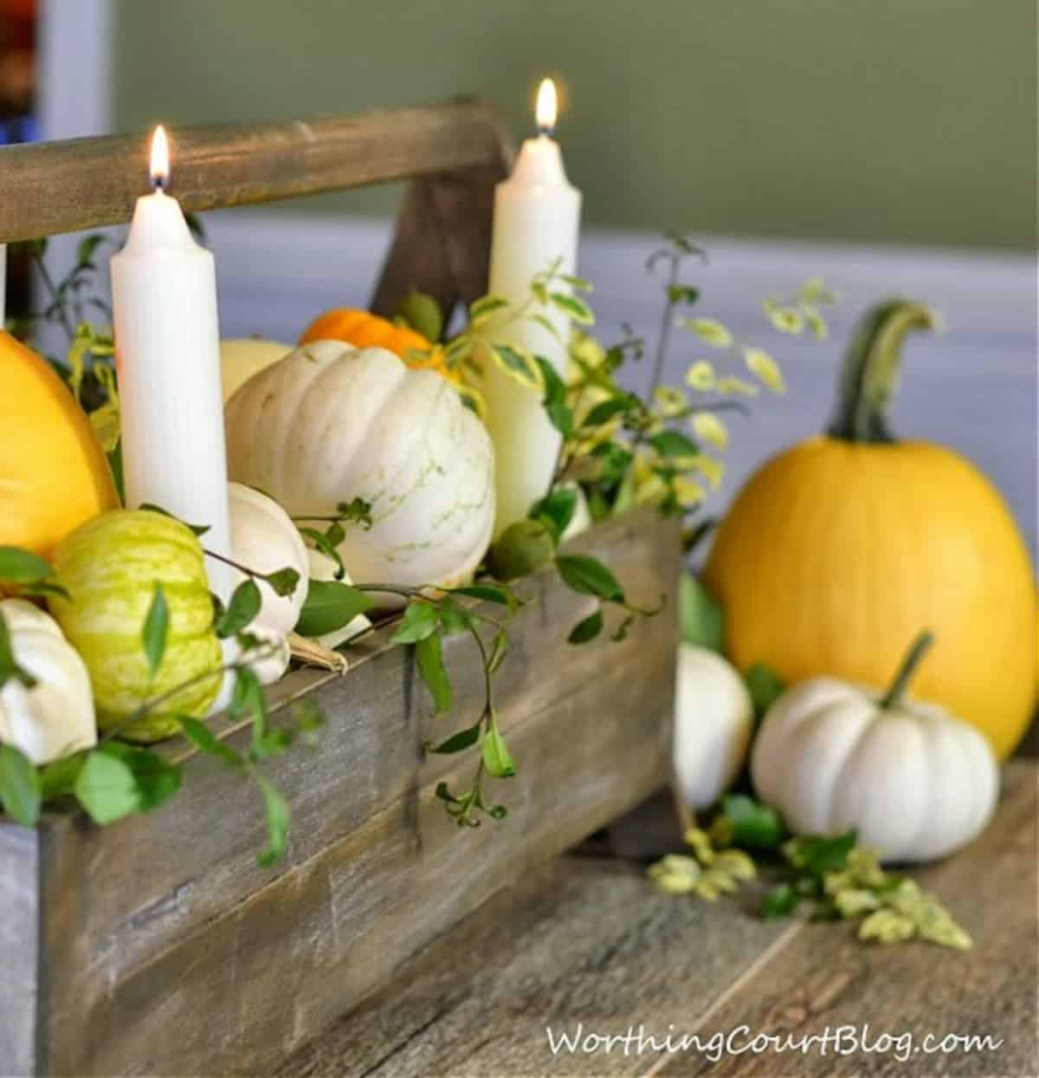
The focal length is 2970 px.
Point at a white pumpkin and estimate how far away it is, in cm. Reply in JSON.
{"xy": [370, 457], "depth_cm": 91.1}
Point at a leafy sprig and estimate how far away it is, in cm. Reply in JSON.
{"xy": [807, 875], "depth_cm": 109.3}
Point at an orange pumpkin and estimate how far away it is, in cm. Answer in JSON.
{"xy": [379, 337], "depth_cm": 99.7}
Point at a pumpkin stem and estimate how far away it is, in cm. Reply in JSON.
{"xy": [875, 370], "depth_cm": 124.3}
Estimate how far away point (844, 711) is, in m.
1.13
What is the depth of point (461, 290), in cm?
111.5
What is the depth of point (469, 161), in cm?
107.7
